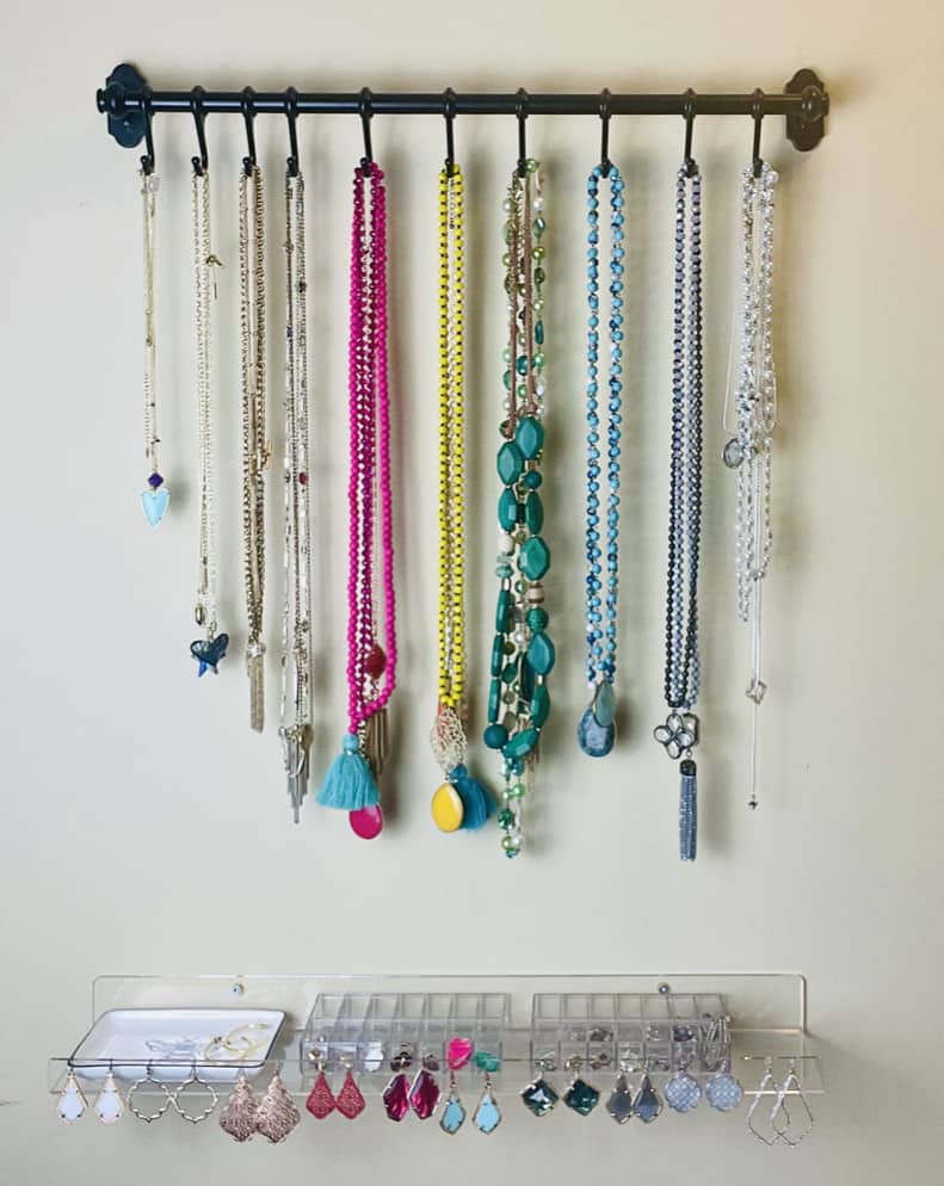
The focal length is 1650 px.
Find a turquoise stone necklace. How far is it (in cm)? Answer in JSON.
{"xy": [523, 517], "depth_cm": 128.2}
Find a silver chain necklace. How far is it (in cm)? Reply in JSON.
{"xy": [298, 512], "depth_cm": 130.7}
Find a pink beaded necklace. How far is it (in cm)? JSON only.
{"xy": [365, 519], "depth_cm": 128.1}
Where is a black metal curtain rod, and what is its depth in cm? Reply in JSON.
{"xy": [139, 99], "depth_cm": 124.7}
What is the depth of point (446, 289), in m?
1.266
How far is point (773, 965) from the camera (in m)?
1.354
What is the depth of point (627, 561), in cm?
132.3
